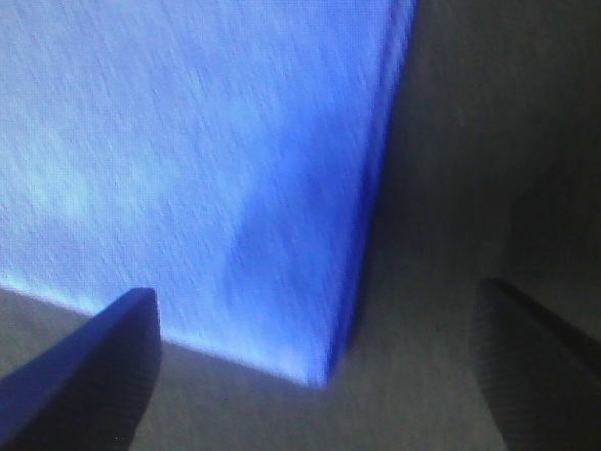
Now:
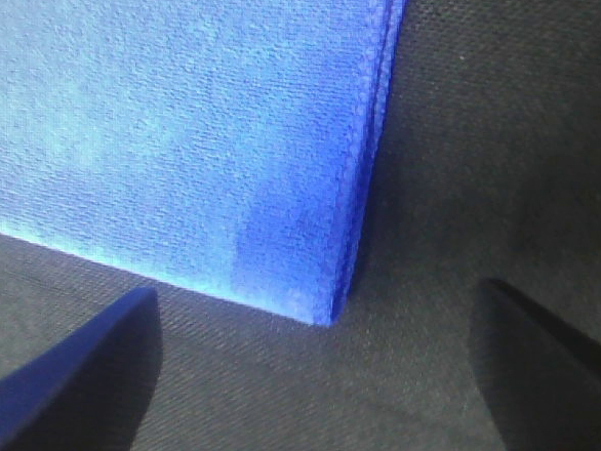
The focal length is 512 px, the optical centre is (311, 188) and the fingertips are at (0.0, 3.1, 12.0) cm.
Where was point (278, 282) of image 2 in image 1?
[271, 336]
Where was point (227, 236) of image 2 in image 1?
[217, 291]
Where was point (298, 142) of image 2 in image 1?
[288, 191]
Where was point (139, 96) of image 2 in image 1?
[125, 148]
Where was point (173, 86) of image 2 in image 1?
[160, 139]
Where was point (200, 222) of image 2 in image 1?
[190, 277]
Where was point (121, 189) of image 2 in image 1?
[108, 239]
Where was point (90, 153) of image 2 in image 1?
[76, 203]
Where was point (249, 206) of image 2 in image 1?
[240, 260]
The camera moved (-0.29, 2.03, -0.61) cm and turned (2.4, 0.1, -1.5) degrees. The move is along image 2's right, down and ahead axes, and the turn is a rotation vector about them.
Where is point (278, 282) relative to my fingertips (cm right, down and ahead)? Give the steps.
Same point in image 1: (271, 336)
Lens distortion: small
With the camera's turn undone = (271, 336) rotated by (-2.4, -0.1, 1.5) degrees = (265, 358)
Shift in y = 358 - 282 = 76 px
Pixels from centre = 358 - 188 = 170 px
Depth = (focal length × move down - pixels from centre × move ahead) / shift = (512 × 2.03 - 170 × (-0.61)) / 76 = (1039.36 - (-103.7)) / 76 = 1143.06 / 76 = 15.0 cm
Right of the camera = (x - centre x) × depth / focal length = (278 - 311) × 15.0 / 512 = -1.0 cm
Down from the camera = (y - centre y) × depth / focal length = (282 - 188) × 15.0 / 512 = 2.8 cm
Offset = (right, down, depth) - fingertips = (-1.0, 2.8, 15.0) - (0.0, 3.1, 12.0) = (-1.0, -0.3, 3.0) cm
Would closing now pinch that exact spot? no
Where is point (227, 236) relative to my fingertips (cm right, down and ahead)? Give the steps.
Same point in image 1: (217, 291)
Lens distortion: small
With the camera's turn undone = (217, 291) rotated by (-2.4, -0.1, 1.5) degrees = (212, 311)
Shift in y = 311 - 236 = 75 px
Pixels from centre = 311 - 188 = 123 px
Depth = (focal length × move down - pixels from centre × move ahead) / shift = (512 × 2.03 - 123 × (-0.61)) / 75 = (1039.36 - (-75.03)) / 75 = 1114.39 / 75 = 14.9 cm
Right of the camera = (x - centre x) × depth / focal length = (227 - 311) × 14.9 / 512 = -2.4 cm
Down from the camera = (y - centre y) × depth / focal length = (236 - 188) × 14.9 / 512 = 1.4 cm
Offset = (right, down, depth) - fingertips = (-2.4, 1.4, 14.9) - (0.0, 3.1, 12.0) = (-2.4, -1.7, 2.9) cm
Would closing now pinch that exact spot? no
